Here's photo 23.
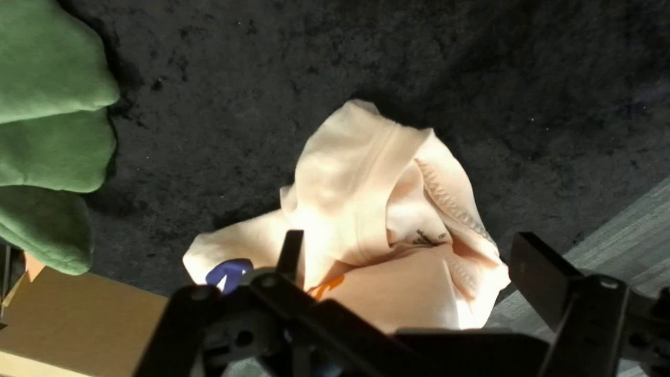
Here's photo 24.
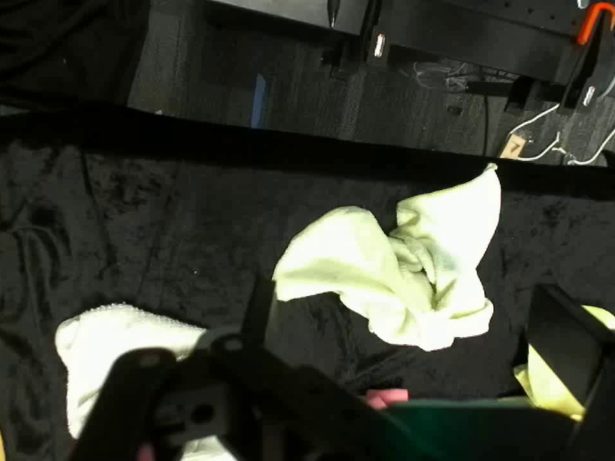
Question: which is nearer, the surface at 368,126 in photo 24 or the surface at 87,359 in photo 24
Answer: The surface at 87,359 in photo 24.

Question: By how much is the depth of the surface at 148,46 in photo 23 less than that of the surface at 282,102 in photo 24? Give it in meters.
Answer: 1.088 m.

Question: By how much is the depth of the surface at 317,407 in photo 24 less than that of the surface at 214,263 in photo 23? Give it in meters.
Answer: 0.147 m.

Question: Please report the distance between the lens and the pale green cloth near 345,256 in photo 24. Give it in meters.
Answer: 0.459 m.

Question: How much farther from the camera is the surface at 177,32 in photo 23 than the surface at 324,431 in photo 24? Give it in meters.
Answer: 0.121 m.

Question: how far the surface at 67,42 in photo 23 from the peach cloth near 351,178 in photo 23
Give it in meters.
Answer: 0.156 m.

